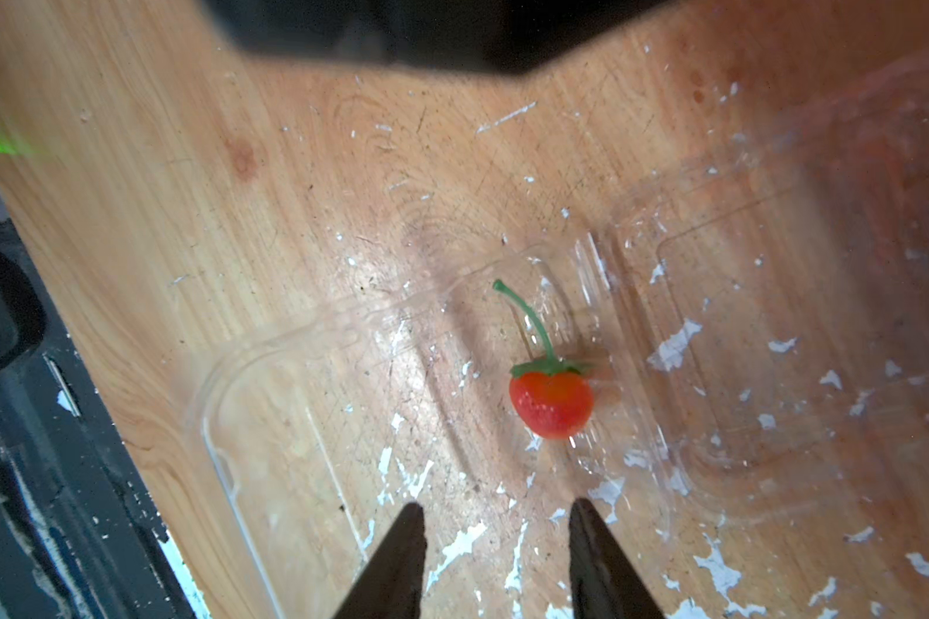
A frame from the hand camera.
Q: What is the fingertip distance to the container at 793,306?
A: Approximately 11.0 centimeters.
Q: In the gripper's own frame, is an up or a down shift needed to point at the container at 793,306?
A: Up.
